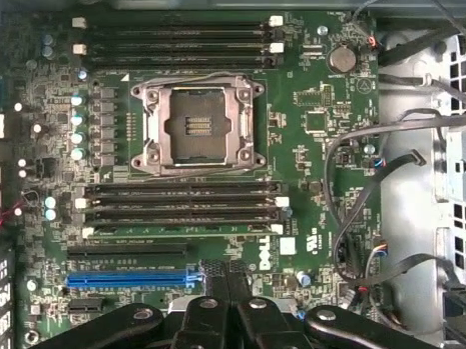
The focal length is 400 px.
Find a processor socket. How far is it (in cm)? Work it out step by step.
Location: (198, 118)
Edges: (144, 126), (253, 124)
Size in pixels = √((253 − 144)² + (126 − 124)²) = 109 px
Actual size ≈ 8.4 cm
Depth = focal length × actual size / size in pixels = 400 × 8.4 / 109 = 30.8 cm
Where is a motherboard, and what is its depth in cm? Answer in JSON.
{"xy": [171, 132], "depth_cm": 30.5}
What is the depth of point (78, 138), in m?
0.300
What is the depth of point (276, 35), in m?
0.297
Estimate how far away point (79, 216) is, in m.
0.287
